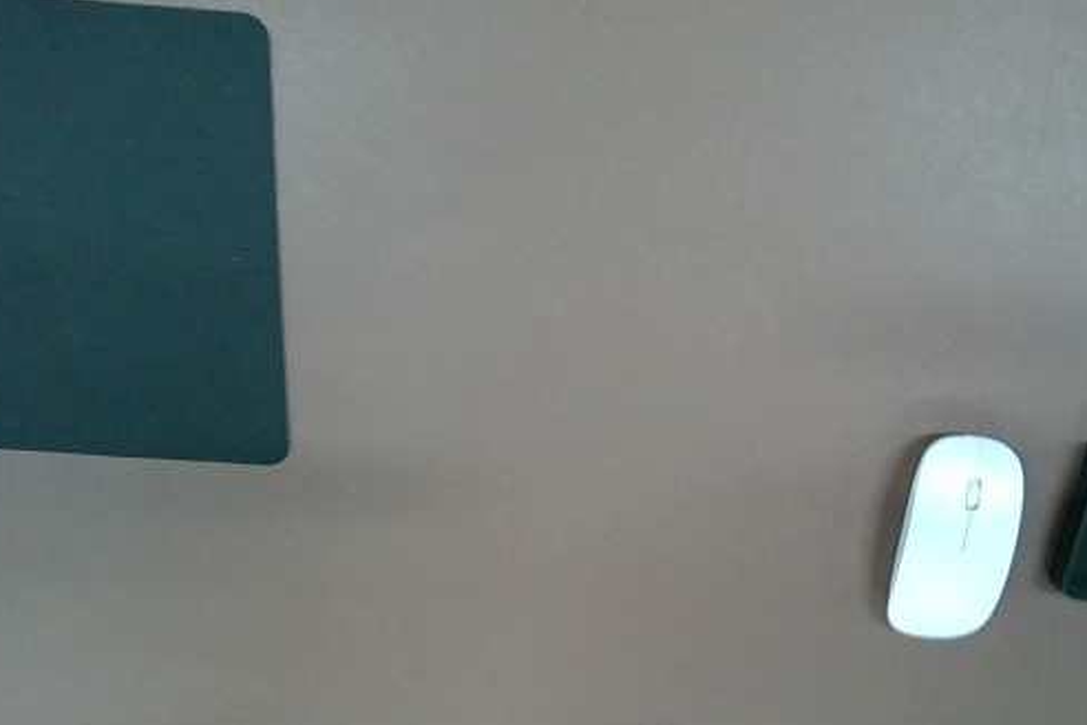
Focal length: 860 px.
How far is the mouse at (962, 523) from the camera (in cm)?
45.5
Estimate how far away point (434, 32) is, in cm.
38.0
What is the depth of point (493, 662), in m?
0.473
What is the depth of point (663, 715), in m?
0.485
